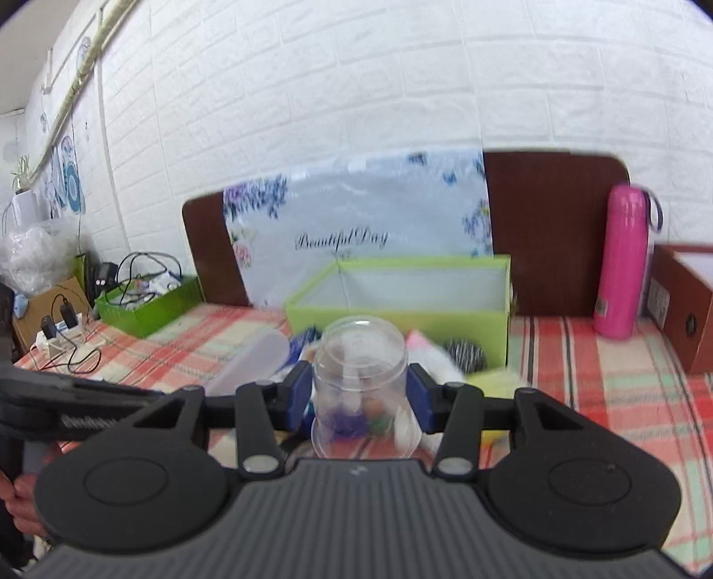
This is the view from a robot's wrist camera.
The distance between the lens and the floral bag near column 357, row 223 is 51.3 centimetres.
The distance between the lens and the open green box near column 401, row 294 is 52.3 centimetres.
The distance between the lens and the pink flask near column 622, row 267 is 31.4 centimetres.
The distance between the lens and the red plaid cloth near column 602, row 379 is 29.0 centimetres.
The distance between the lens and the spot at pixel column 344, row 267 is 55.1 centimetres.
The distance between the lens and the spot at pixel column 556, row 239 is 39.7 centimetres.
